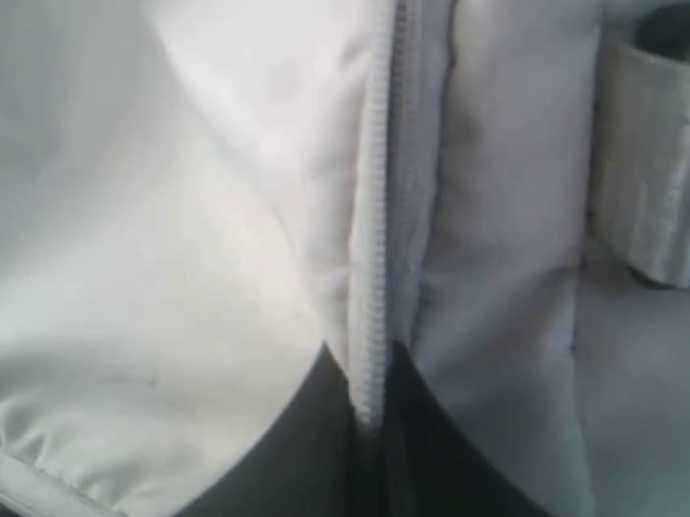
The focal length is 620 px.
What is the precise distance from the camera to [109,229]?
0.20 meters

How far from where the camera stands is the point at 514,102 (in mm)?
102

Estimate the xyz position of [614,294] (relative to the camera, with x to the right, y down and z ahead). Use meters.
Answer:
(0.051, 0.007, 0.118)

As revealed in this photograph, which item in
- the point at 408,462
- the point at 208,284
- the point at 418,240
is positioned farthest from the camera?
the point at 208,284

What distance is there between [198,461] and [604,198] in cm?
12.3

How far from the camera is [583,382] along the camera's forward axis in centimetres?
12.3

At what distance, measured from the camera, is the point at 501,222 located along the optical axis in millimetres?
110

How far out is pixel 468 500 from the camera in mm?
70

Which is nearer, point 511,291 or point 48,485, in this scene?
point 511,291

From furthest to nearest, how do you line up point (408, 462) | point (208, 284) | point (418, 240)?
1. point (208, 284)
2. point (418, 240)
3. point (408, 462)

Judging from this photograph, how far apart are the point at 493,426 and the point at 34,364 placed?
15.0 cm

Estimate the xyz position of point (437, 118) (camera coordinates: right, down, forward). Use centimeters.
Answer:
(1.6, -2.4, 10.3)

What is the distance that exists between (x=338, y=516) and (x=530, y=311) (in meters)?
0.07

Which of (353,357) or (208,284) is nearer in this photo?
(353,357)

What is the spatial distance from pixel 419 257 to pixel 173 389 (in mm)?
100

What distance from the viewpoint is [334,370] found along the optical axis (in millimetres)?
102

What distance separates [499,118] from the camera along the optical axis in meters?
0.10

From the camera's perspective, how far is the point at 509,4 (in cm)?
9.4

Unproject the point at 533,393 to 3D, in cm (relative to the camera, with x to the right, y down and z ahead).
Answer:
(3.7, 2.6, 12.2)

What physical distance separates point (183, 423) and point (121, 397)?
2.4 cm

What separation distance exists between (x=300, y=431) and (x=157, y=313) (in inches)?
4.53

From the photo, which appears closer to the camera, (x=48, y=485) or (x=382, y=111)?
(x=382, y=111)

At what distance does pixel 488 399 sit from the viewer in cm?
12.1
